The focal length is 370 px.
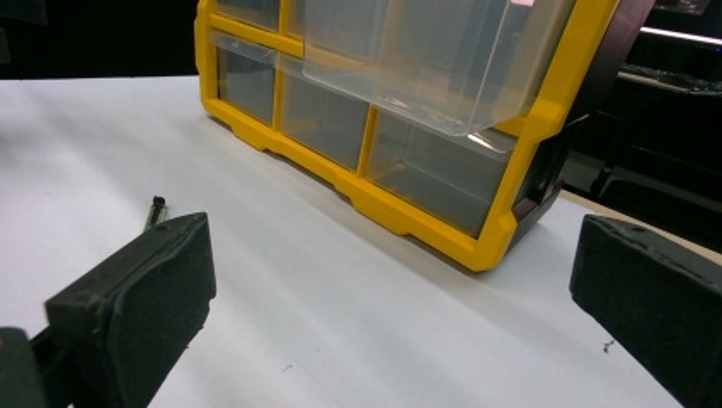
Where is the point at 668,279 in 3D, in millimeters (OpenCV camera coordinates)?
(58, 14, 68)

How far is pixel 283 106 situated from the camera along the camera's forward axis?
37.5 cm

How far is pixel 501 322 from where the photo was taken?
0.242 m

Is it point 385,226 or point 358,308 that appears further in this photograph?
point 385,226

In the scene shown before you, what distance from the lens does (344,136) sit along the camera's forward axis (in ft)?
1.091

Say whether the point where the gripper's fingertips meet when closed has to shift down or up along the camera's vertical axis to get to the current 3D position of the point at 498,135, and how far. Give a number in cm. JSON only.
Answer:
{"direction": "up", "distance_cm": 5.3}

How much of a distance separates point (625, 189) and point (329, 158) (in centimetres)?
140.3

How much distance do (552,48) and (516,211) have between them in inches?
4.27

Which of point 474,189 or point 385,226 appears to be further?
point 385,226

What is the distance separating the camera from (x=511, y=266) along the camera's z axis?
29.9 centimetres

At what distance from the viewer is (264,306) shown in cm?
22.0

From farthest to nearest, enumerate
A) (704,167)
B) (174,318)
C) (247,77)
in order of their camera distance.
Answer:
(704,167) → (247,77) → (174,318)

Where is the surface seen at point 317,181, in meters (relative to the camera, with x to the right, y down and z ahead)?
(-0.042, -0.024, 0.370)

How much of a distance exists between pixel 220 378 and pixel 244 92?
0.321 metres

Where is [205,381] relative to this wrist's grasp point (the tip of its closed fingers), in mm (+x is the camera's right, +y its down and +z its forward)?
(-82, 75, 60)

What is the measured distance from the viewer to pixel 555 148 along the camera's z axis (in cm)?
27.3

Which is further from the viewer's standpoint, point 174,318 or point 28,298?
point 28,298

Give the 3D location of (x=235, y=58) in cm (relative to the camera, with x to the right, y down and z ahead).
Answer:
(-13.5, -16.1, 40.3)

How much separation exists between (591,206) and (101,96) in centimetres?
62.5

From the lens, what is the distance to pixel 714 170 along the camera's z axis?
135.5cm

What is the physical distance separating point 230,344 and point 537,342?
184 millimetres

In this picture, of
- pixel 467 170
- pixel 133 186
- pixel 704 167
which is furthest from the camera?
pixel 704 167

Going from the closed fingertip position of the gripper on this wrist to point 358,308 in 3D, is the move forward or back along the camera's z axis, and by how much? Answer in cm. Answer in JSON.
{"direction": "forward", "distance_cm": 12.0}

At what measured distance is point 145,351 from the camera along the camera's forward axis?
63 mm

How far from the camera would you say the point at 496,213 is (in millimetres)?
247

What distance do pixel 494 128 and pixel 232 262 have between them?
0.633 feet

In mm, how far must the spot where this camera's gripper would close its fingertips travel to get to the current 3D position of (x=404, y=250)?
185
